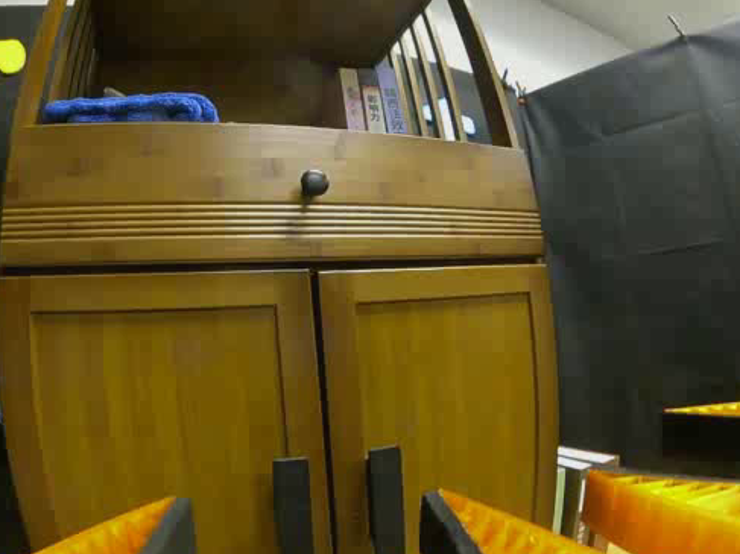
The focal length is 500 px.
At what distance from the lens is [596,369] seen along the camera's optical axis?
1.24m

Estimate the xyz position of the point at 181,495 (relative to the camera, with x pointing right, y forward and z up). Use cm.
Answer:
(-15.7, 36.3, -22.0)

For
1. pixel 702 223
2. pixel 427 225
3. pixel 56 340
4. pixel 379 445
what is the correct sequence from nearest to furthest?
pixel 56 340, pixel 379 445, pixel 427 225, pixel 702 223

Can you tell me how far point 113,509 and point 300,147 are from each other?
425 millimetres

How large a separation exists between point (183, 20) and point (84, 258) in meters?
0.64

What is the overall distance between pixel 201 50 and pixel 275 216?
0.64 meters

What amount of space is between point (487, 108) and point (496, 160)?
0.452ft

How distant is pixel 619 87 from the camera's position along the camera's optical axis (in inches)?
48.33

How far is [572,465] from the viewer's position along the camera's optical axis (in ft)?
1.99

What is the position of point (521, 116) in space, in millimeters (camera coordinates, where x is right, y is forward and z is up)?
(517, 1476, 592)

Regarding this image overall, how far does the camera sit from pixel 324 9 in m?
0.76

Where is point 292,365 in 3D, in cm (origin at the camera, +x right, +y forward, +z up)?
(-6.7, 41.7, -8.8)

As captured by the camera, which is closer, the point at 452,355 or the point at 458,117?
the point at 452,355

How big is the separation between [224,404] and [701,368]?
1164 millimetres

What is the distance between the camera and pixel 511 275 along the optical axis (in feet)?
1.73

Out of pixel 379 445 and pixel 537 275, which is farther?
pixel 537 275

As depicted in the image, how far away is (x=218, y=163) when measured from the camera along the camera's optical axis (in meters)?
0.42

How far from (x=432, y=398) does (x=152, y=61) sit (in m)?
0.85

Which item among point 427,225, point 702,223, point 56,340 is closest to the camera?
point 56,340

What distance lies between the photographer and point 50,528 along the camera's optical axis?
11.81 inches

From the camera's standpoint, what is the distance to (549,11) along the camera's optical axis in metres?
2.29

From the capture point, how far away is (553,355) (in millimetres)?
540
